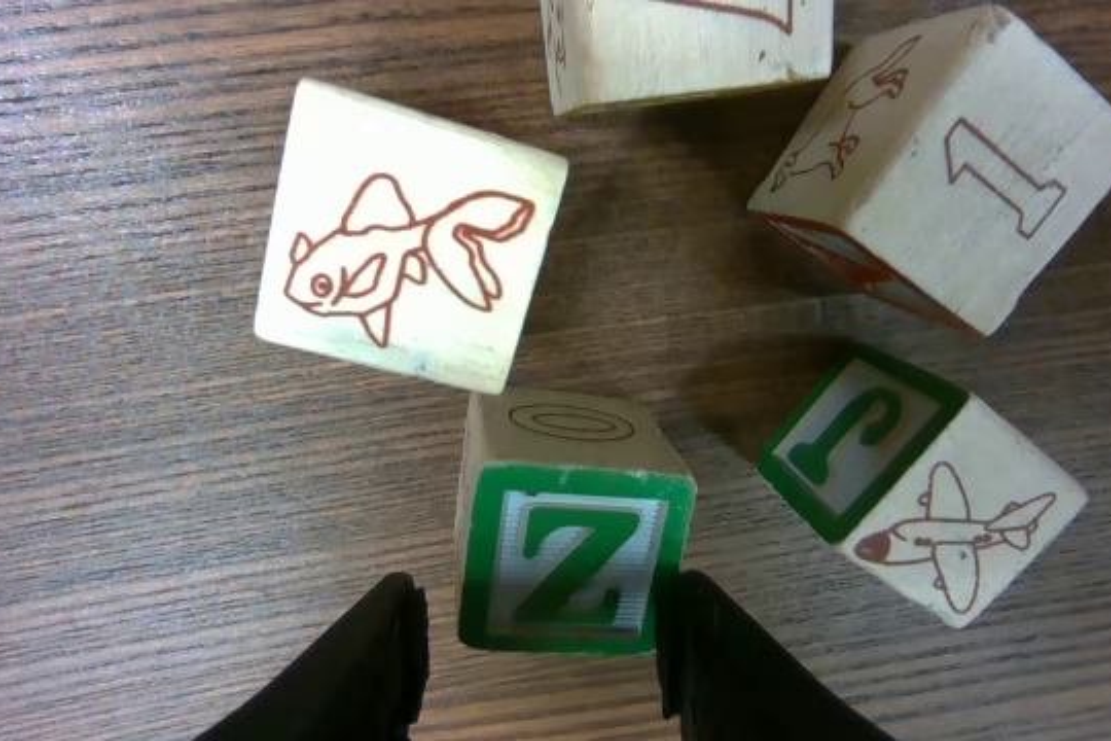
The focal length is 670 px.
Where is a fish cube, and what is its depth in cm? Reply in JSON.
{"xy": [414, 196], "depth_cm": 7.4}
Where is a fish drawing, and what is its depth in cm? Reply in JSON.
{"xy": [387, 245], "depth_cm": 7.5}
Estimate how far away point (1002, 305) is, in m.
0.090
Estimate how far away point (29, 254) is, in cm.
9.9
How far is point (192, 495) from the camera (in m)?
0.114
